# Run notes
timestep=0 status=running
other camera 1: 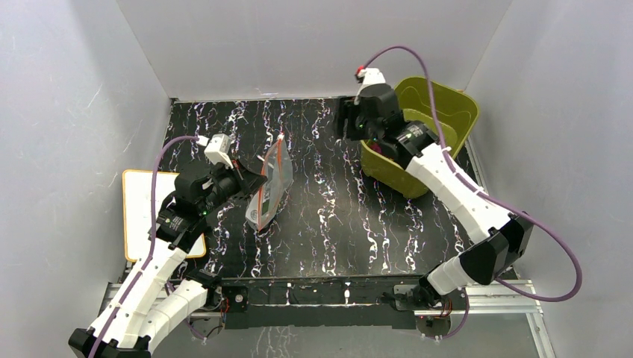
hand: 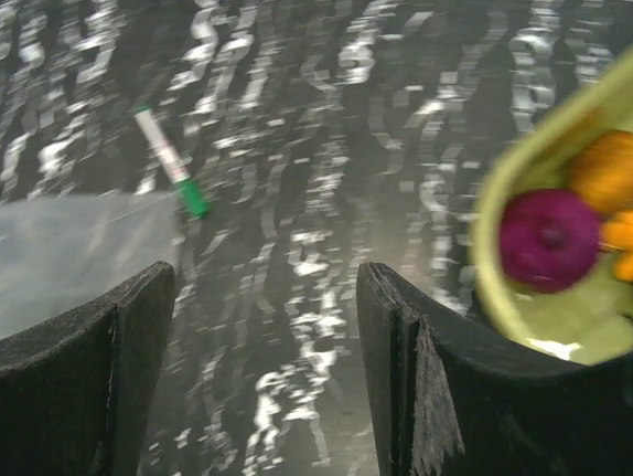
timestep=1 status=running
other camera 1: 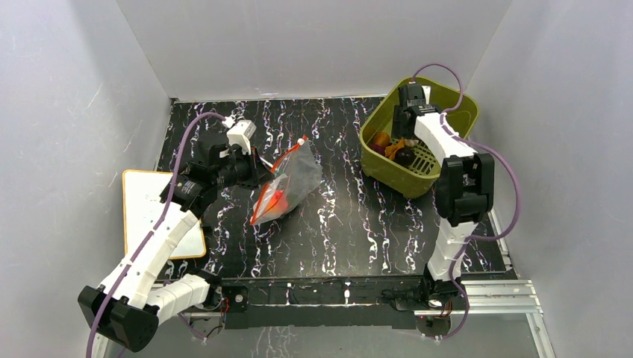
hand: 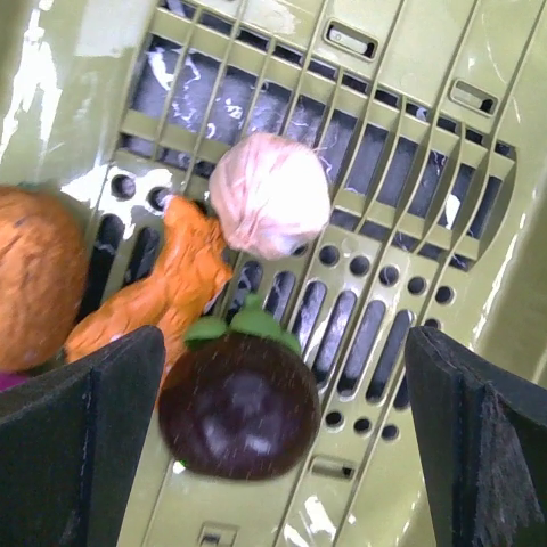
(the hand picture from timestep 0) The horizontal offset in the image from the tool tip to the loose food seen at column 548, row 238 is 7 inches to the right.
